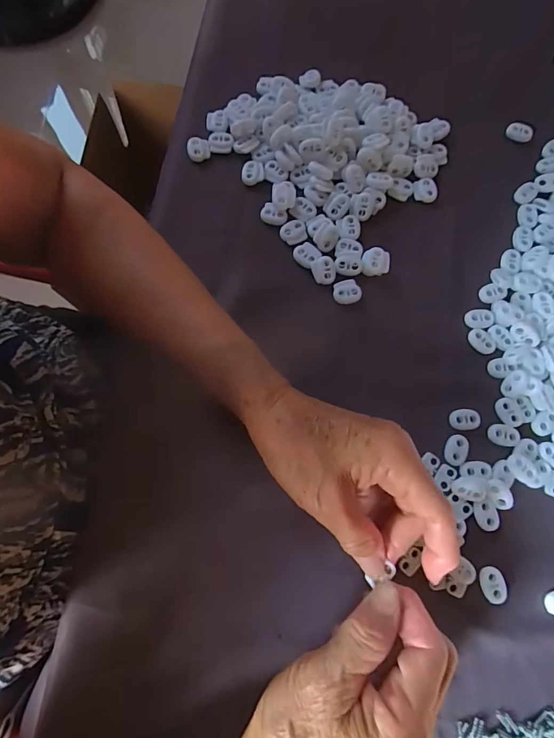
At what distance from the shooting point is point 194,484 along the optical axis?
0.32 meters

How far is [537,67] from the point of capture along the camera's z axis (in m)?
0.41

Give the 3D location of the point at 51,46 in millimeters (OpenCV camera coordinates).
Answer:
(-636, -910, 1129)

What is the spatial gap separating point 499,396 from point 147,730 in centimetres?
32.1

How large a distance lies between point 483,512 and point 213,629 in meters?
0.20

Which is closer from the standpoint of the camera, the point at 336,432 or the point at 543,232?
the point at 336,432

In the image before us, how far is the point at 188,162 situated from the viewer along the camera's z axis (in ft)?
1.16

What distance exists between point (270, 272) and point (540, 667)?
33.1 centimetres

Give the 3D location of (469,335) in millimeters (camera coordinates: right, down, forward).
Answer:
(152, -27, 325)

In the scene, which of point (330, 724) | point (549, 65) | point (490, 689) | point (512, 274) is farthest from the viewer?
point (549, 65)

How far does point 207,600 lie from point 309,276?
0.25 meters

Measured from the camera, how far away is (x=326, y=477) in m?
0.22

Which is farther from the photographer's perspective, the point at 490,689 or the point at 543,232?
the point at 543,232

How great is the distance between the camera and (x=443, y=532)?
0.710ft

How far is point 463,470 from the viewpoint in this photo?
298 mm

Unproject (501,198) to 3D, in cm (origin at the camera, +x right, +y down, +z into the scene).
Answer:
(19.6, -14.8, 35.9)

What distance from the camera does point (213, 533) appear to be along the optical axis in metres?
0.30

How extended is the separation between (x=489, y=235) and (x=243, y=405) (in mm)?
262

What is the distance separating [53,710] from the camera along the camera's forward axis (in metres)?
0.24

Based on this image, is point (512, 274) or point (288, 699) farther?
point (512, 274)

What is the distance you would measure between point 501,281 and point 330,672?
0.30 m

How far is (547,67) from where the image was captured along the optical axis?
40.5 cm

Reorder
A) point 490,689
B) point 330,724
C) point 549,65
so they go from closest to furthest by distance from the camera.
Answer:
1. point 330,724
2. point 490,689
3. point 549,65
